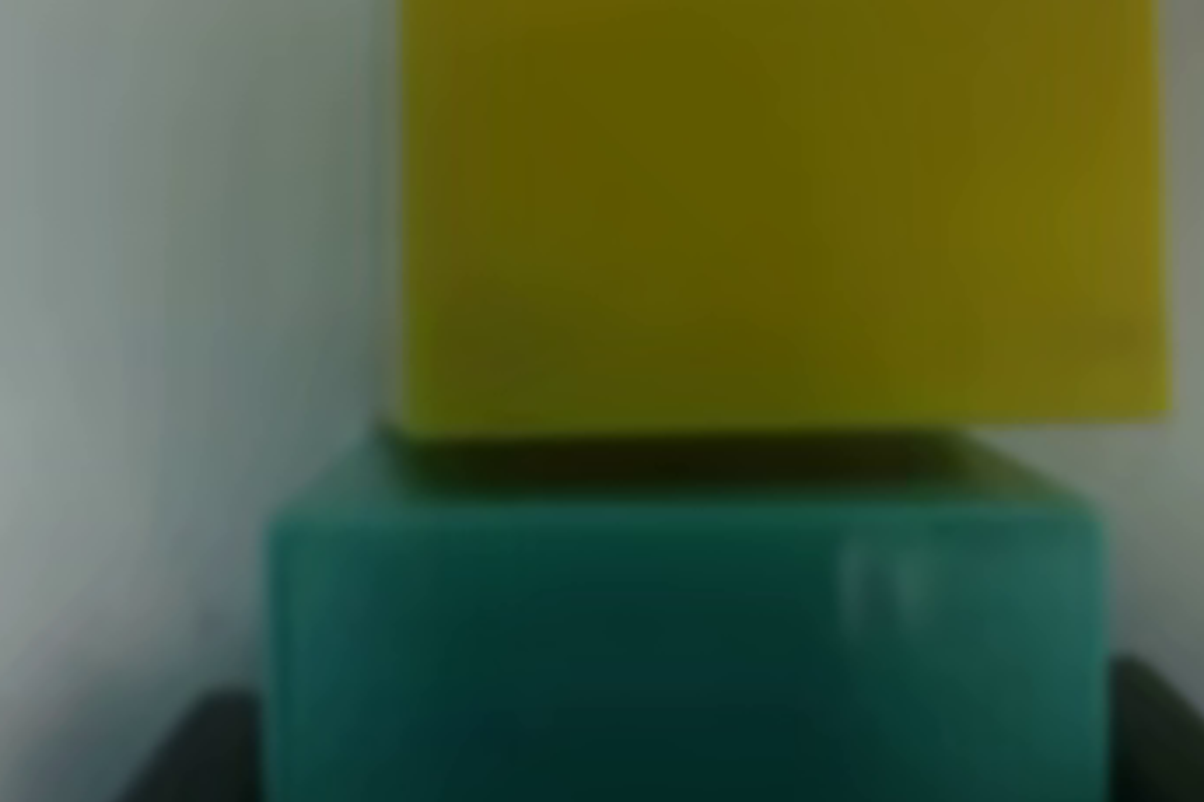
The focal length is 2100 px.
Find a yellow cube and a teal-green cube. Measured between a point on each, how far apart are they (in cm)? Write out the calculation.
Yellow cube: at (785, 99), depth ≈ 10.6 cm
Teal-green cube: at (691, 765), depth ≈ 10.2 cm
Gap across the image ≈ 3.3 cm
Depth gap = 10.6 - 10.2 = 0.4 cm
Distance = sqrt(gap across the image^2 + depth gap^2) = sqrt(3.3^2 + 0.4^2) = 3.3 cm
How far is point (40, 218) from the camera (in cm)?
14.0
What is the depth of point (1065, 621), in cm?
10.4
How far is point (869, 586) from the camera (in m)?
0.103
